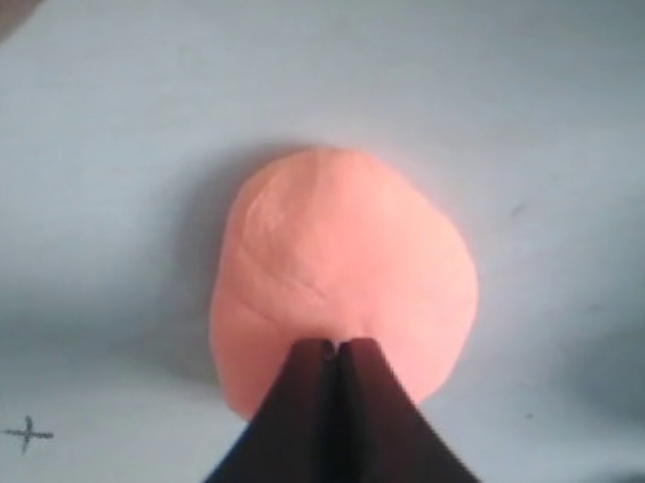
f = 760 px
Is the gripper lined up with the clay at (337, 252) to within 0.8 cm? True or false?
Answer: False
